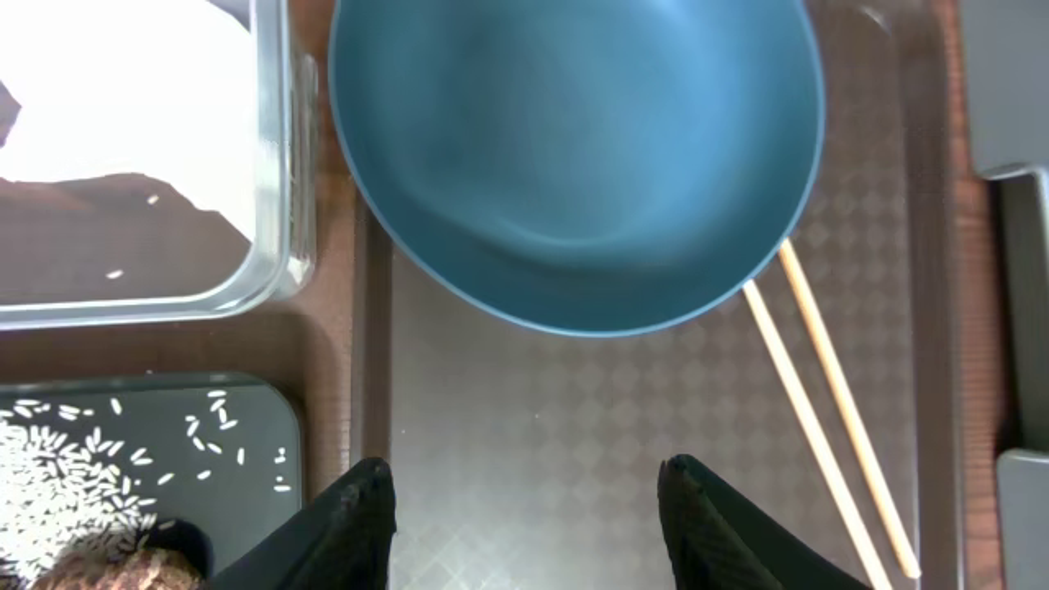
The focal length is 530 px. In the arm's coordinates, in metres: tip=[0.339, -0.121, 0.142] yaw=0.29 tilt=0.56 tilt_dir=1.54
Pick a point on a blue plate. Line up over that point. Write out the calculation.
Blue plate: pixel (581, 136)
Spot straight below the gripper: (461, 394)
Offset right in the picture: about 0.055 m
Offset up in the picture: about 0.122 m
Picture right, in the arm's axes = (cos(yaw), sin(yaw)) = (cos(0.29), sin(0.29)) = (0.958, 0.286)
Picture up, in the arm's axes = (-sin(yaw), cos(yaw)) = (-0.286, 0.958)
Move = offset right * picture right + offset up * picture up = 0.055 * (0.958, 0.286) + 0.122 * (-0.286, 0.958) = (0.018, 0.133) m
New position = tip + move = (0.339, -0.121) + (0.018, 0.133) = (0.357, 0.012) m
Length of the move = sqrt(0.018^2 + 0.133^2) = 0.134 m
Already lined up (within 0.02 m)? 0.134 >= 0.02, so no
